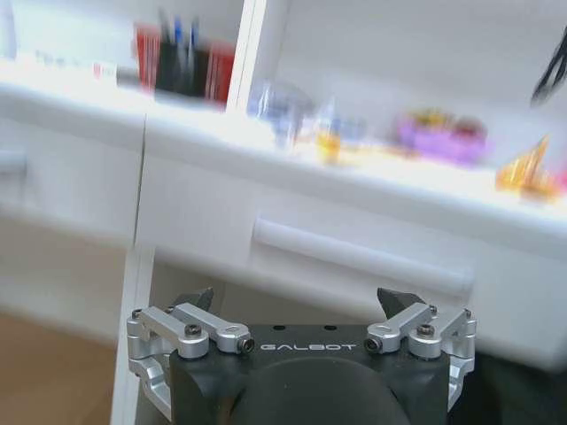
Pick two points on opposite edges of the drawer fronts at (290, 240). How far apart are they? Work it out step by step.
Real size ~ 44.3 cm
Edge pixels: (141, 198), (559, 318)
Size in the image = sqrt((559 - 141)**2 + (318 - 198)**2) = 435 px
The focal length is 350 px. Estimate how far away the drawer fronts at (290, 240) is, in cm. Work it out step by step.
Distance = focal length * real size / size in the image = 350 * 44.3 / 435 = 35.6 cm
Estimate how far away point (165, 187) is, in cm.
36.8
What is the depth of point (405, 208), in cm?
33.3
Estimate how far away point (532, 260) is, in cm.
32.6
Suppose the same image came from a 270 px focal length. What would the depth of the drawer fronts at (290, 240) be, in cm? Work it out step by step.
Distance = focal length * real size / size in the image = 270 * 44.3 / 435 = 27.5 cm
